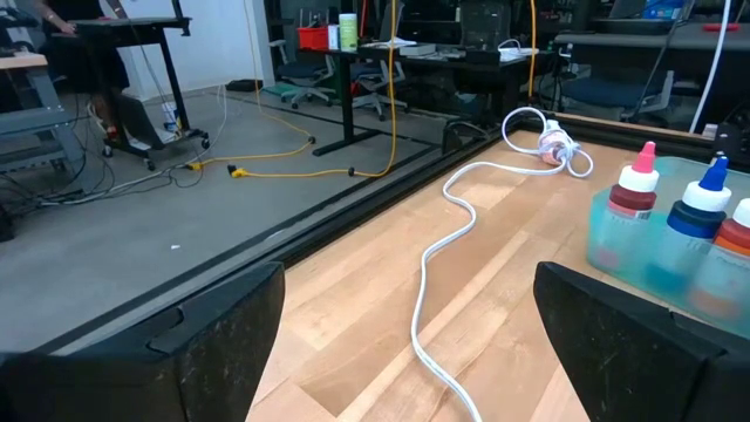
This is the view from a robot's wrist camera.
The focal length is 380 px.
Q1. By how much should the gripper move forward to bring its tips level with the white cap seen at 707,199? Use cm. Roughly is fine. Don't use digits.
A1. eighteen centimetres

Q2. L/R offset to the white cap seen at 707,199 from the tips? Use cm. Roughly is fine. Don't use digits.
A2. right: twenty-four centimetres

